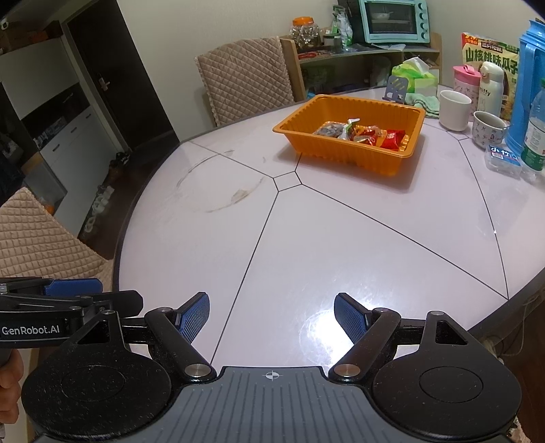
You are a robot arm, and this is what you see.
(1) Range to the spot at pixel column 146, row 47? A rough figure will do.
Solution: Somewhere near 104 centimeters.
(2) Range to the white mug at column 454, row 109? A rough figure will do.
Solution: Somewhere near 43 centimeters.
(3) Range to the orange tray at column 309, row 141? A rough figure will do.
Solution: Somewhere near 47 centimeters.
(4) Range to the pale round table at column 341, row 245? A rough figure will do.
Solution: Somewhere near 36 centimeters.
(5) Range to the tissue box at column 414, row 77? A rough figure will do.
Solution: Somewhere near 56 centimeters.
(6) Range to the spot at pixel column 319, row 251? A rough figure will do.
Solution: Somewhere near 36 centimeters.
